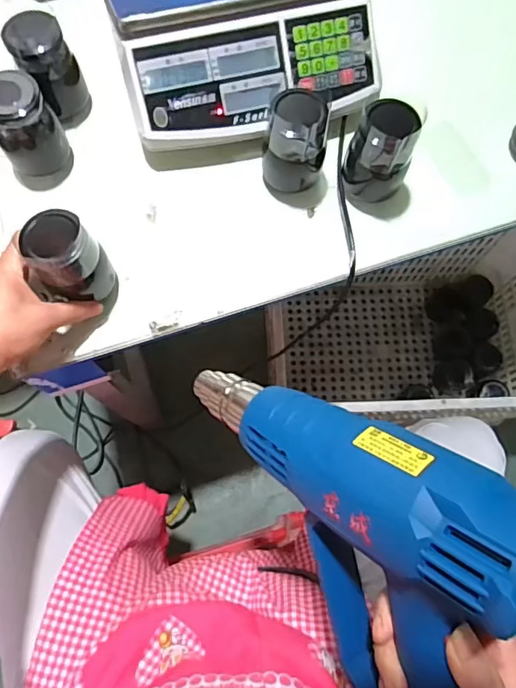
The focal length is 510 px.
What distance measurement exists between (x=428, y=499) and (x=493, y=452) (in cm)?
42.6

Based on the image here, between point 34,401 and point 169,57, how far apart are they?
2.662 feet

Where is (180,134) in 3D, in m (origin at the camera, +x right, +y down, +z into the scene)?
(-0.083, -0.225, 0.553)

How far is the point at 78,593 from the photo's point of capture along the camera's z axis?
0.516 meters

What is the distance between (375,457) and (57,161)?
48.1cm

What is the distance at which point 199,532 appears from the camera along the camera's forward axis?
104.9 cm

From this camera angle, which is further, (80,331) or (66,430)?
(66,430)

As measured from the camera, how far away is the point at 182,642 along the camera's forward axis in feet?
1.544

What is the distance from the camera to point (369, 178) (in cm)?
54.2

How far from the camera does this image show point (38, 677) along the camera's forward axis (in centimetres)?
46.7

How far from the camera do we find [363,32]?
0.548 meters

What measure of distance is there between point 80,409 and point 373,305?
699mm

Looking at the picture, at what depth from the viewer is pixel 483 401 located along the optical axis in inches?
33.28

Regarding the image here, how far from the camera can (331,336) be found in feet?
3.834

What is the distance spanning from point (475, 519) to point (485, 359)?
98.1 cm

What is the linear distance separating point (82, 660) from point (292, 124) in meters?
0.541

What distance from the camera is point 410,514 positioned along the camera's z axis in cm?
24.5

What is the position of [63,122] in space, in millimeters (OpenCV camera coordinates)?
(-226, -258, 598)

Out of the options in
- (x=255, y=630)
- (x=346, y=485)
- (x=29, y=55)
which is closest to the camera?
(x=346, y=485)

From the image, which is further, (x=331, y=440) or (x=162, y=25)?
(x=162, y=25)

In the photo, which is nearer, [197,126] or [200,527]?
[197,126]

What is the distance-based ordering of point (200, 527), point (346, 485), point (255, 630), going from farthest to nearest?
point (200, 527) > point (255, 630) > point (346, 485)

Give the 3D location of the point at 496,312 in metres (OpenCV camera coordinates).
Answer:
(0.522, -0.069, 1.125)
